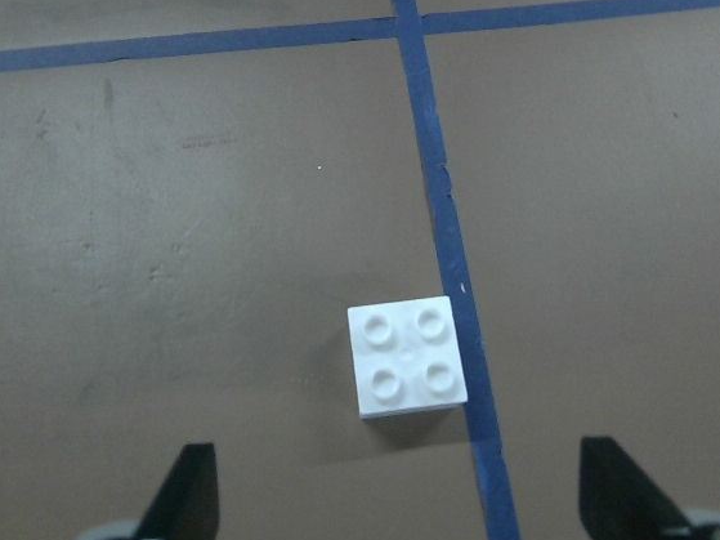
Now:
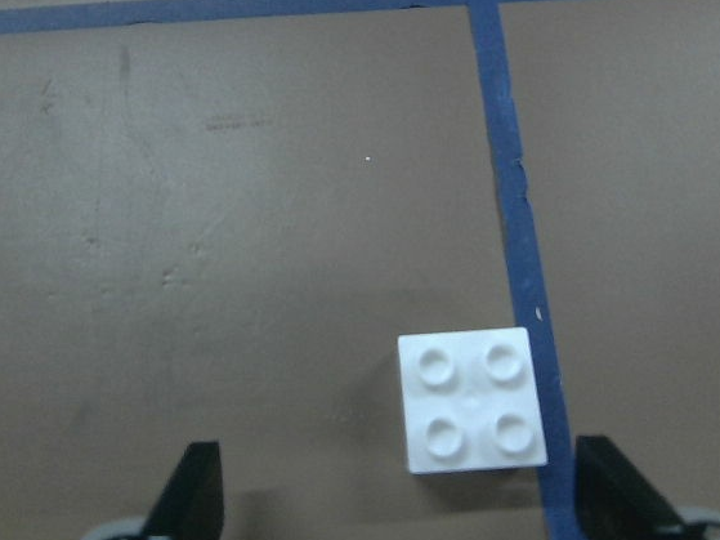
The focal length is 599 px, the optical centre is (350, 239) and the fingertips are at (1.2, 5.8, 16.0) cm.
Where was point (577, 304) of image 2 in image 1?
[494, 279]
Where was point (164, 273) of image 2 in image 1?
[151, 270]
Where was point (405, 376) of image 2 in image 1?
[354, 339]
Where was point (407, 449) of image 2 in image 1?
[358, 397]
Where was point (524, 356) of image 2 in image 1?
[448, 318]
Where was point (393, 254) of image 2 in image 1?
[343, 245]
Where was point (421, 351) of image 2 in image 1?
[366, 318]
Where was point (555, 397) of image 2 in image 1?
[478, 354]
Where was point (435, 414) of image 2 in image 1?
[379, 367]
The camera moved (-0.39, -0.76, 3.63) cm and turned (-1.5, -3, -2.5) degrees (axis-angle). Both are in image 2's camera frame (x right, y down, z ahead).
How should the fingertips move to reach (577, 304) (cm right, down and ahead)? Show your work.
Same point in image 1: (494, 279)
Lens distortion: small
Without the rotation = (494, 279) rotated by (1.5, 3, 2.5) degrees = (526, 271)
Disparity in x = 526 - 577 = -51 px
Pixels from centre = 526 - 350 = 176 px
Depth = (focal length * move right - pixels from centre * move ahead) / disparity = (599 * (-0.39) - 176 * 3.63) / (-51) = (-233.61 - 638.88) / (-51) = -872.49 / (-51) = 17.1 cm
Right of the camera = (x - centre x) * depth / focal length = (577 - 350) * 17.1 / 599 = 6.5 cm
Down from the camera = (y - centre y) * depth / focal length = (304 - 239) * 17.1 / 599 = 1.9 cm
Offset = (right, down, depth) - fingertips = (6.5, 1.9, 17.1) - (1.2, 5.8, 16.0) = (5.3, -3.9, 1.1) cm
Between the fingers? no
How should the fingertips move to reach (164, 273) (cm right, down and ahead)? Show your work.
Same point in image 1: (151, 270)
Lens distortion: small
Without the rotation = (151, 270) rotated by (1.5, 3, 2.5) degrees = (185, 246)
Disparity in y = 246 - 273 = -27 px
Pixels from centre = 246 - 239 = 7 px
Depth = (focal length * move down - pixels from centre * move ahead) / disparity = (599 * (-0.76) - 7 * 3.63) / (-27) = (-455.24 - 25.41) / (-27) = -480.65 / (-27) = 17.8 cm
Right of the camera = (x - centre x) * depth / focal length = (164 - 350) * 17.8 / 599 = -5.5 cm
Down from the camera = (y - centre y) * depth / focal length = (273 - 239) * 17.8 / 599 = 1.0 cm
Offset = (right, down, depth) - fingertips = (-5.5, 1.0, 17.8) - (1.2, 5.8, 16.0) = (-6.7, -4.8, 1.8) cm
Between the fingers? no
